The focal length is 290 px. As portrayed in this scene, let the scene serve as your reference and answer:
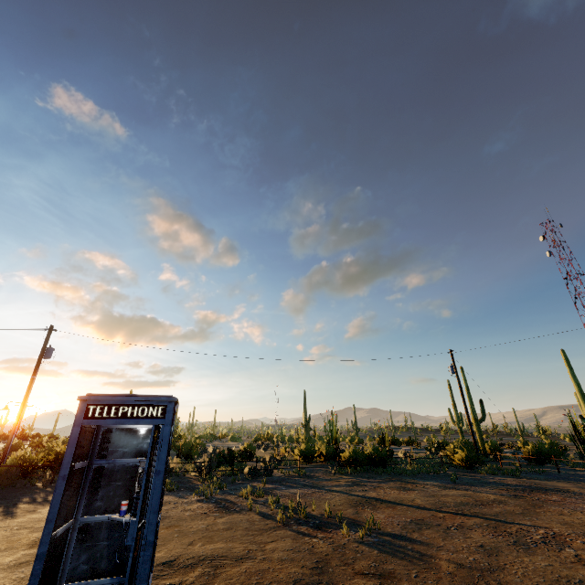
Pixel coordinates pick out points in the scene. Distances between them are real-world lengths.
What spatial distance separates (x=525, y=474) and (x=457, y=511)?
12.9m

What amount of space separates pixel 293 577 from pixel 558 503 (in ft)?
36.6

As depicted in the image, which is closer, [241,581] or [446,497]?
[241,581]

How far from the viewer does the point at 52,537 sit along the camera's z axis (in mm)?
2900

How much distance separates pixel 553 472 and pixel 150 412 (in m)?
26.9

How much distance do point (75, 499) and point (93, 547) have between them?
0.61m

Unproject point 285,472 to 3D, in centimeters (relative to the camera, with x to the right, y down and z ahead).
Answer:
(-42, 1092, 1778)

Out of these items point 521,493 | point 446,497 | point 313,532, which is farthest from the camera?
point 521,493

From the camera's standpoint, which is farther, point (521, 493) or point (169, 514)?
point (521, 493)

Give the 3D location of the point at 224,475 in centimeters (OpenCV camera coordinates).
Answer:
(-410, 1102, 1759)

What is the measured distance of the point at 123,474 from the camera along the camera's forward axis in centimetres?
382

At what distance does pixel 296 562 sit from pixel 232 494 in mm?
7577

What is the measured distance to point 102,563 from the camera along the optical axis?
343 centimetres

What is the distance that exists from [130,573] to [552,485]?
64.9 feet

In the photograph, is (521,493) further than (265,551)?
Yes

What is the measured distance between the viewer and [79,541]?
3439 millimetres

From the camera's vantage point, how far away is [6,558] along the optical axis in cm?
604

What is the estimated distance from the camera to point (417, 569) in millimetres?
5531

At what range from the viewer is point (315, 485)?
14.2m

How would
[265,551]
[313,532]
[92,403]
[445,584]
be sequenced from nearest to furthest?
[92,403]
[445,584]
[265,551]
[313,532]

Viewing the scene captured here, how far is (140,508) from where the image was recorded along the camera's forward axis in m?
3.01

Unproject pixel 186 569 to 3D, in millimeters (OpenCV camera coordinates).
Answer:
(-2033, 5325, 5633)

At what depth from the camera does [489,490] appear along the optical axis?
13.1 m
